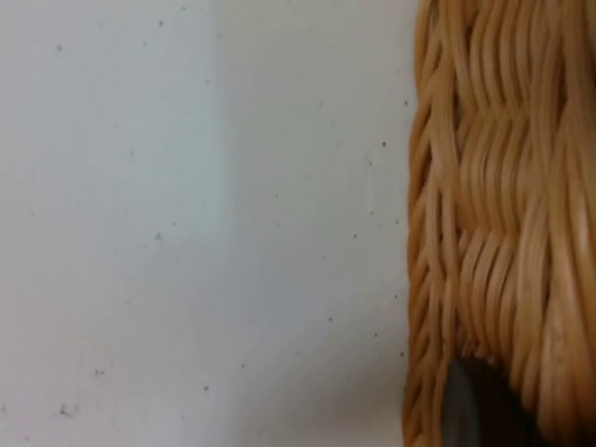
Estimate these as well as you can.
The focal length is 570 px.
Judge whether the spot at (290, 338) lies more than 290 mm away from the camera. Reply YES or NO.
NO.
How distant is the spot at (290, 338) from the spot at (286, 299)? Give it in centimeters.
0.9
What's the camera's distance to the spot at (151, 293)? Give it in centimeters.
11.2
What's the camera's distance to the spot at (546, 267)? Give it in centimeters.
9.1
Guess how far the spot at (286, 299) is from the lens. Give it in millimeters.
128
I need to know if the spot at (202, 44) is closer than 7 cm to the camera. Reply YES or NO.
NO.
